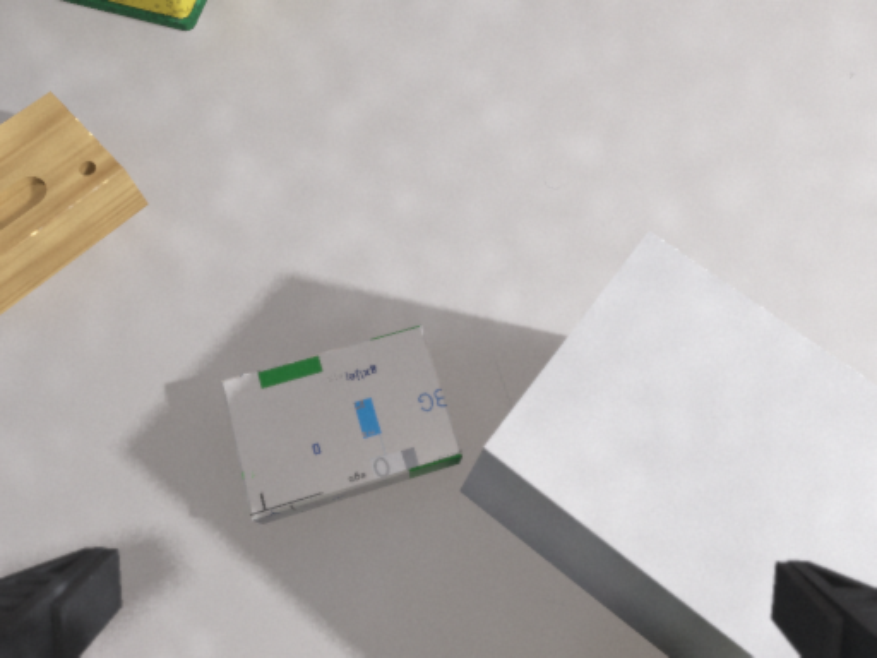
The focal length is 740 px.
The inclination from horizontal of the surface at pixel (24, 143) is 0°.
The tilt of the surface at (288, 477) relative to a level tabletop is 0°.
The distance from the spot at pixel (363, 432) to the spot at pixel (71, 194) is 11.8 cm.
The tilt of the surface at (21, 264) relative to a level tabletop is 90°.
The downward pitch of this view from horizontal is 71°.
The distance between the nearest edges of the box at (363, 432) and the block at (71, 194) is 7.2 cm.
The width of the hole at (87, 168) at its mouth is 0.5 cm.
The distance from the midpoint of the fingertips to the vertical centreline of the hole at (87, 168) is 16.4 cm.
